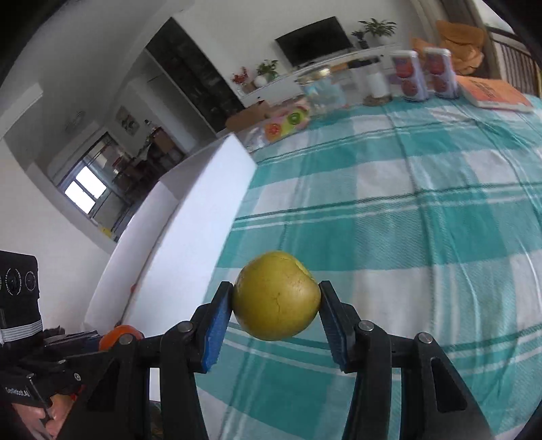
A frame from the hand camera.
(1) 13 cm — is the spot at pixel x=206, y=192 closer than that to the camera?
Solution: No
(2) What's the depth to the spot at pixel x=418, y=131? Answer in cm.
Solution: 26.3 cm
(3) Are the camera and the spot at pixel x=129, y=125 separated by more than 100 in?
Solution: Yes
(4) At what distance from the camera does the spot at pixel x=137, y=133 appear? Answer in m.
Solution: 3.625 m
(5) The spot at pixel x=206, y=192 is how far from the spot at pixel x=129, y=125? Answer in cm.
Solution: 513.9 cm
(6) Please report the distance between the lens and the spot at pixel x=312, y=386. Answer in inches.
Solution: 5.8 in
